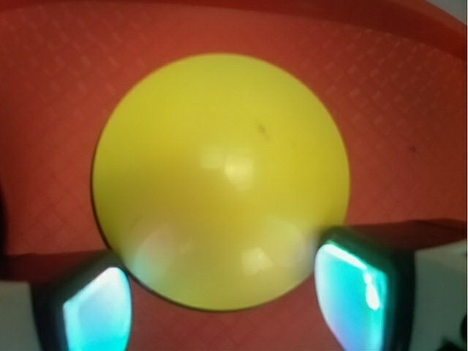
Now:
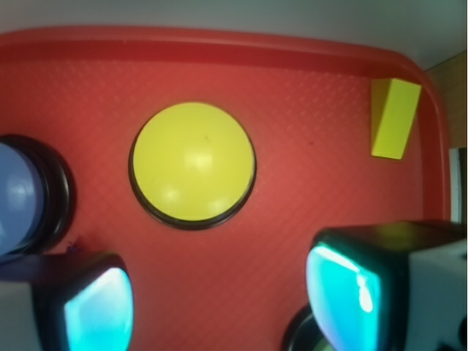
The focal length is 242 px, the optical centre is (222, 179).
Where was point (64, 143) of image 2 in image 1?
out of view
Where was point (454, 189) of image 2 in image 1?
out of view
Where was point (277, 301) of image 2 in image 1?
out of view
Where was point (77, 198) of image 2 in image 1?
[13, 237]
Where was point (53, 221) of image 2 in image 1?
out of view
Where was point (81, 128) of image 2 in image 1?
[25, 111]
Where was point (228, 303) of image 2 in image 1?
out of view
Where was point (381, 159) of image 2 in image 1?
out of view
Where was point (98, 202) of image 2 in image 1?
[46, 247]
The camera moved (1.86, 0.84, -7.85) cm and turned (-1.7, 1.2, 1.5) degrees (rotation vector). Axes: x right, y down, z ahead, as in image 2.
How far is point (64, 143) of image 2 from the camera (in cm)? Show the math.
Same point in image 1: out of view, so can't triangulate
Estimated depth ≈ 16.4 cm
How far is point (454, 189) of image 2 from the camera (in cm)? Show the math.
Same point in image 1: out of view, so can't triangulate
Estimated depth ≈ 20.9 cm
